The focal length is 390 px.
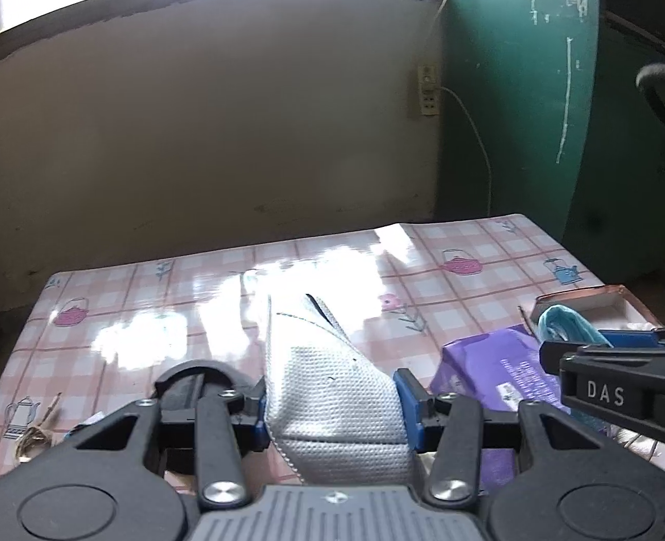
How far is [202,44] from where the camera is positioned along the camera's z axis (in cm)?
83.8

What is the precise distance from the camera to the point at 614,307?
0.432 meters

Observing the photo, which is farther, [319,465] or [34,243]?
[34,243]

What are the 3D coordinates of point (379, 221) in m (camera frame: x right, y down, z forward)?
(0.161, -0.168, 1.306)

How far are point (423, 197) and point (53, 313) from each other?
1164 mm

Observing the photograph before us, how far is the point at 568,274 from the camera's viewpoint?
509mm

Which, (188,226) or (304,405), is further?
(188,226)

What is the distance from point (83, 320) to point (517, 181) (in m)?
0.980

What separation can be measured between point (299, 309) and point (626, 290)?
0.501 m

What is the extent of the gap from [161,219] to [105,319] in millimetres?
665

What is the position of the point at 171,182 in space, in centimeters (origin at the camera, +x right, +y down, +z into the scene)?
(-45.5, -25.3, 100.5)

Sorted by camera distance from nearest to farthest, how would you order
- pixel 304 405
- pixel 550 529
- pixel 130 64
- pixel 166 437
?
pixel 550 529 → pixel 166 437 → pixel 304 405 → pixel 130 64

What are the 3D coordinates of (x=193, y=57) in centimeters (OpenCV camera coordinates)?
(-36.3, -55.9, 85.0)

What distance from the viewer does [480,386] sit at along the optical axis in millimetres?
272

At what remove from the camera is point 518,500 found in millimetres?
52

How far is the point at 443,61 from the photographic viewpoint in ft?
3.451

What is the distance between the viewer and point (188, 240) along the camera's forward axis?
1112mm

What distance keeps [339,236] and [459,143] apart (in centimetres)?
71.6

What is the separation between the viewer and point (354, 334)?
0.429m

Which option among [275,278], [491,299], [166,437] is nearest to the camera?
[166,437]

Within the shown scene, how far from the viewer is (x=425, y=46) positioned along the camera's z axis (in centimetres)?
101.7

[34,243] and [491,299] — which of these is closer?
[491,299]

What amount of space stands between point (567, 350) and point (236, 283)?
0.431m
